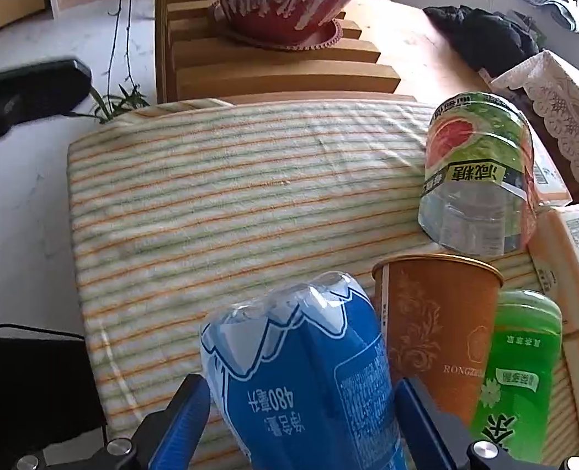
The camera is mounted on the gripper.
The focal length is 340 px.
- Who is nearer to the camera, the pink grapefruit slice at <452, 138> or the point at <213, 385>?
- Looks like the point at <213, 385>.
- Who is nearer to the camera, the bench at <217, 207> or the point at <423, 159>?
- Looks like the bench at <217, 207>.
- Who is nearer to the camera, the point at <486, 238> or the point at <169, 379>?
- Looks like the point at <169, 379>.
- Who is nearer to the camera, the point at <212, 42> or the point at <559, 399>?
- Looks like the point at <559, 399>.
- How far is the point at <272, 234> from me, looking through this camera in inches?
- Maybe 8.0 inches.
